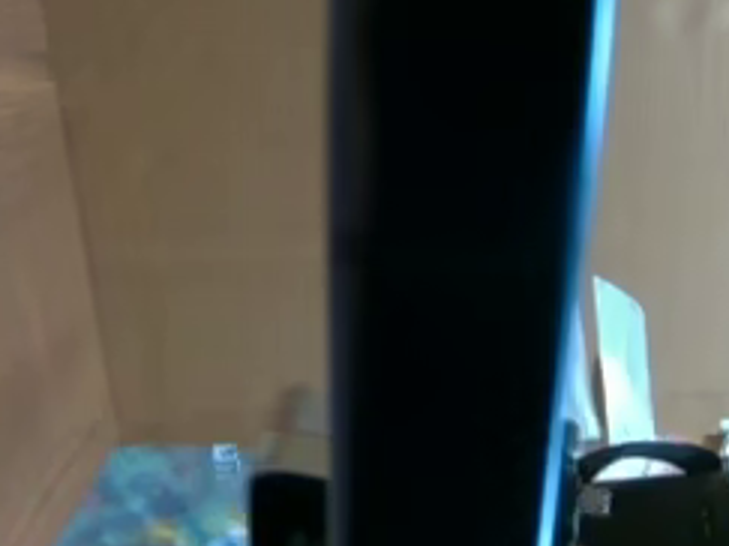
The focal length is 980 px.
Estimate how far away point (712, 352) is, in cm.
103.7
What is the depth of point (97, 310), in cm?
102.9
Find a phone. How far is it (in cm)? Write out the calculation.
Location: (457, 244)
Edge pixels: (332, 332), (572, 333)
Size in pixels = √((572 - 332)² + (333 - 332)²) = 240 px
True size ≈ 1.2 cm
Depth = focal length × true size / size in pixels = 980 × 1.2 / 240 = 4.9 cm
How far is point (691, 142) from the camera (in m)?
0.952
